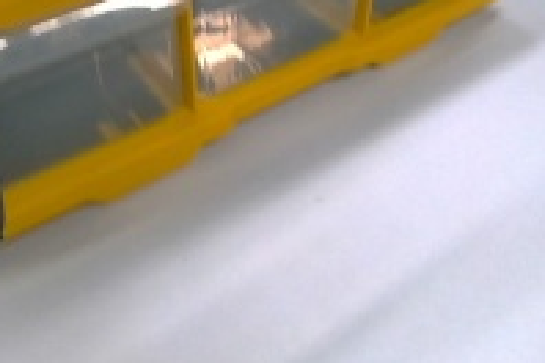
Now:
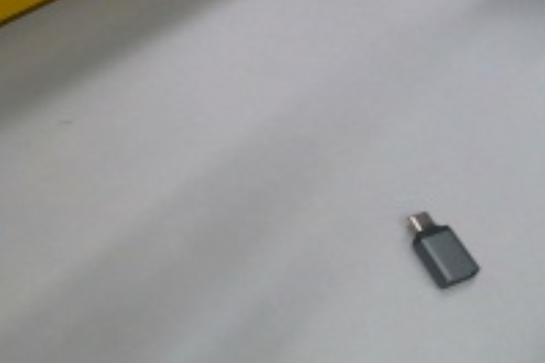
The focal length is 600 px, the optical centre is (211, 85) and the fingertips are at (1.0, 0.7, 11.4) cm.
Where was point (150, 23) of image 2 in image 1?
[378, 119]
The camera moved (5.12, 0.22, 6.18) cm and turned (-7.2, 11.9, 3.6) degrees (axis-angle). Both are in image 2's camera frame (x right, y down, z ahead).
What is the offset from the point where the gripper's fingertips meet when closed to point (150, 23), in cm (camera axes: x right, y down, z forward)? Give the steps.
Match in image 1: (378, 119)
Lens distortion: small
With the camera's turn undone = (378, 119) rotated by (7.2, -11.9, -3.6) degrees = (249, 37)
Parallax in x = 249 - 150 = 99 px
Pixels from centre = 249 - 211 = 38 px
Depth = (focal length * move right - pixels from centre * move ahead) / parallax = (600 * 5.12 - 38 * 6.18) / 99 = (3072 - 234.84) / 99 = 2837.16 / 99 = 28.7 cm
Right of the camera = (x - centre x) * depth / focal length = (150 - 211) * 28.7 / 600 = -2.9 cm
Down from the camera = (y - centre y) * depth / focal length = (23 - 85) * 28.7 / 600 = -3.0 cm
From the fingertips = (right, down, depth) - fingertips = (-2.9, -3.0, 28.7) - (1.0, 0.7, 11.4) = (-3.9, -3.7, 17.3) cm
Would the fingertips close on that exact spot? no
